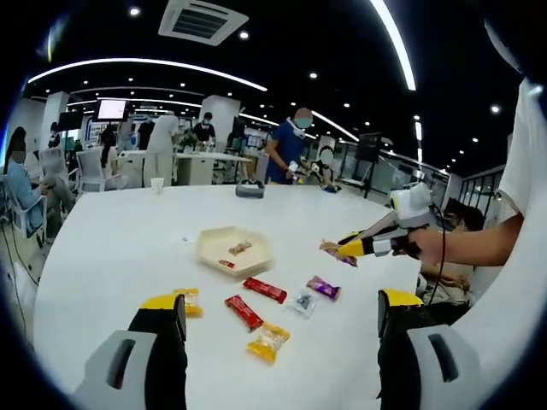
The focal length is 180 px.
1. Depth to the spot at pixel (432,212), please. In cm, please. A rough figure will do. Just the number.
24
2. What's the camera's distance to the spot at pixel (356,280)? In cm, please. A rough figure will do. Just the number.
46
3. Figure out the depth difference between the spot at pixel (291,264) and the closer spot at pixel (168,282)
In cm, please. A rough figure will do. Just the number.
18
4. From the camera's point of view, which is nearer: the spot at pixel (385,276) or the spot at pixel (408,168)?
spot at pixel (385,276)
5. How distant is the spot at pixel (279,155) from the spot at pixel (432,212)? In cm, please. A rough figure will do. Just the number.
154
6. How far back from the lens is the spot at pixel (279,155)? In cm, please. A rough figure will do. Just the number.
166
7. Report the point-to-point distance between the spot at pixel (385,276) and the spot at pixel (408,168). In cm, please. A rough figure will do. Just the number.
613
